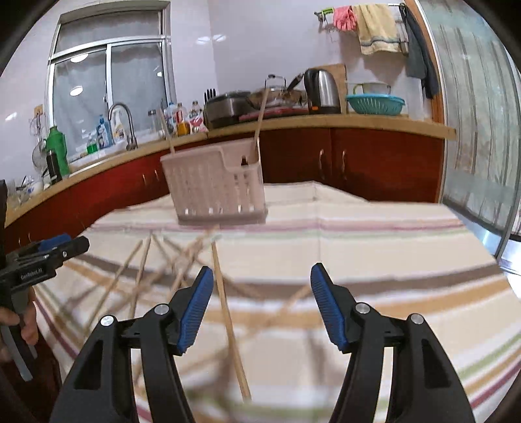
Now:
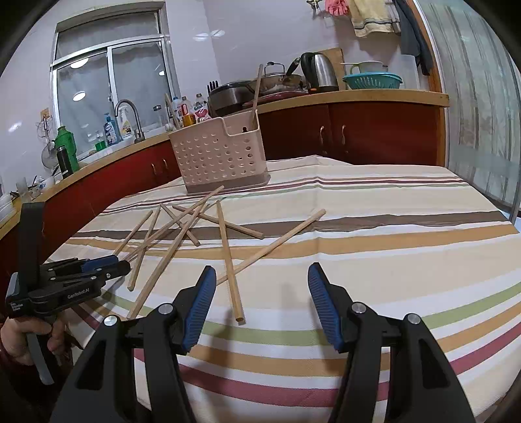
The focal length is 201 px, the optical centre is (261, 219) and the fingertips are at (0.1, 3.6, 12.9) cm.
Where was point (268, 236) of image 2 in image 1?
[268, 298]
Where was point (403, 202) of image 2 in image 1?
[405, 257]
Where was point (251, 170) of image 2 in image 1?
[248, 206]
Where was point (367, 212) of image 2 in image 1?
[369, 272]
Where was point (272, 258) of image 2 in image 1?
[274, 330]
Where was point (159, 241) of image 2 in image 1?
[151, 287]
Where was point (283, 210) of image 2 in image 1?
[282, 265]
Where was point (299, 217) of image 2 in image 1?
[299, 276]
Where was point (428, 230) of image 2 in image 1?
[427, 295]
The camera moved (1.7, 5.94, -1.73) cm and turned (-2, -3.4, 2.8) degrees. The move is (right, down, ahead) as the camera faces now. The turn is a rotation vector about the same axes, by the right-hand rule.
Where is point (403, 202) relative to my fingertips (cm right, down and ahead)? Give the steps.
In image 1: (405, 257)
Lens distortion: too large to triangulate
Depth by eye ≈ 22.2 cm
Right of the camera ≈ 19.3 cm
Down from the camera ≈ -2.3 cm
Offset = (right, down, depth) - fingertips = (19.3, -2.3, 22.2) - (0.1, 3.6, 12.9) = (19.2, -5.9, 9.3) cm
If I closed now, would that point be between the fingertips? no
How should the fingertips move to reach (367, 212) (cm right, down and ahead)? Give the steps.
In image 1: (369, 272)
Lens distortion: too large to triangulate
Depth by eye ≈ 21.9 cm
Right of the camera ≈ 12.8 cm
Down from the camera ≈ -0.8 cm
Offset = (right, down, depth) - fingertips = (12.8, -0.8, 21.9) - (0.1, 3.6, 12.9) = (12.7, -4.4, 9.0) cm
If I closed now, would that point be between the fingertips? no
